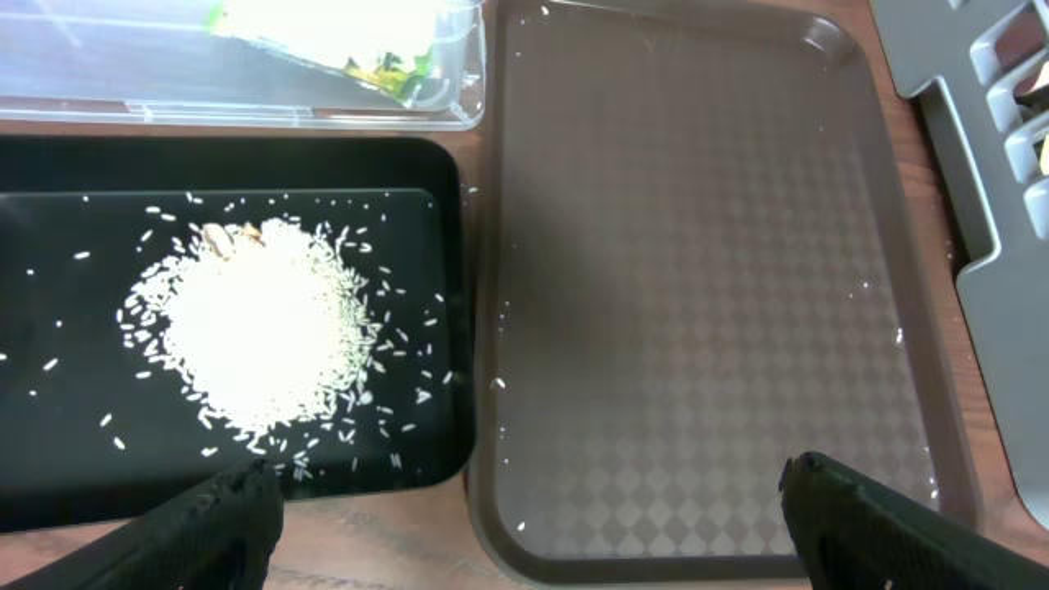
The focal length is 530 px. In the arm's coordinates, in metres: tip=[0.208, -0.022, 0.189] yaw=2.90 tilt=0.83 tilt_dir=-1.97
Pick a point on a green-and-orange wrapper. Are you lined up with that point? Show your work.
Green-and-orange wrapper: pixel (385, 48)
Where the gripper would land if it went straight down: (458, 491)
Error right in the image ≈ -0.061 m
Error up in the image ≈ 0.251 m
Image right, in the arm's axes = (cos(yaw), sin(yaw)) = (cos(2.90), sin(2.90)) = (-0.971, 0.239)
Image up, in the arm's axes = (-sin(yaw), cos(yaw)) = (-0.239, -0.971)
Move = error right · image right + error up · image up = -0.061 · (-0.971, 0.239) + 0.251 · (-0.239, -0.971) = (-0.001, -0.258) m
Goal = tip + move = (0.208, -0.022) + (-0.001, -0.258) = (0.207, -0.280) m
Distance to move = √((-0.001)² + (-0.258)²) = 0.258 m
Lined up (within 0.02 m)? 0.258 ≥ 0.02, so no
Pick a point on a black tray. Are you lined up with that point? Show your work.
Black tray: pixel (68, 213)
Where the gripper would land if it went straight down: (458, 491)
Error right in the image ≈ -0.223 m
Error up in the image ≈ 0.140 m
Image right, in the arm's axes = (cos(yaw), sin(yaw)) = (cos(2.90), sin(2.90)) = (-0.971, 0.239)
Image up, in the arm's axes = (-sin(yaw), cos(yaw)) = (-0.239, -0.971)
Move = error right · image right + error up · image up = -0.223 · (-0.971, 0.239) + 0.140 · (-0.239, -0.971) = (0.183, -0.189) m
Goal = tip + move = (0.208, -0.022) + (0.183, -0.189) = (0.391, -0.211) m
Distance to move = √(0.183² + (-0.189)²) = 0.263 m
Lined up (within 0.02 m)? 0.263 ≥ 0.02, so no
